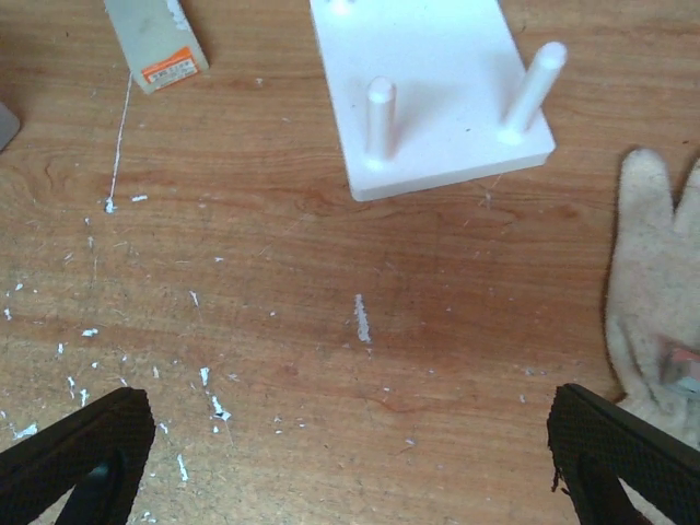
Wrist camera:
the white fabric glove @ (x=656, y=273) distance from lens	9 in
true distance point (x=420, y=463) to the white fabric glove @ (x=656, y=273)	6 in
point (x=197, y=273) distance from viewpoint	10 in
